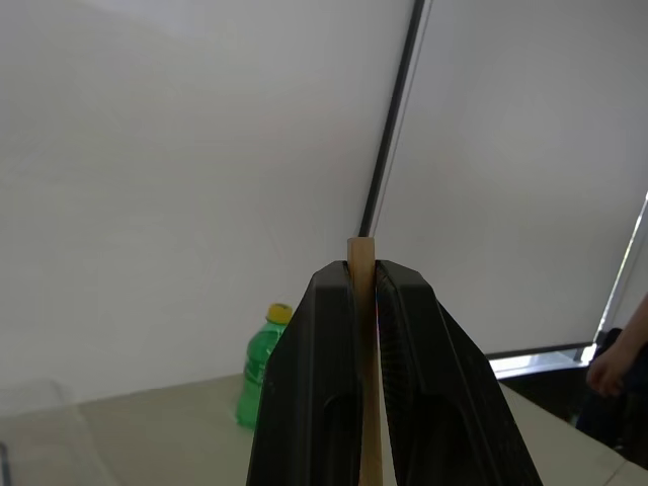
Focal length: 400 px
The spot at pixel <19, 454> appears at a camera distance of 376 mm.
The scene depth at the spot at pixel <285, 352> is 67 mm.
Measured point to point, the spot at pixel <436, 335> and the spot at pixel <285, 352> are 26 mm apart.
The estimated depth of the spot at pixel <456, 72> from the camera is 874 mm.
In this image, the depth of the spot at pixel <346, 177> is roughly 823 mm.
The z-distance from the camera to the spot at pixel <481, 36> is 864 mm.
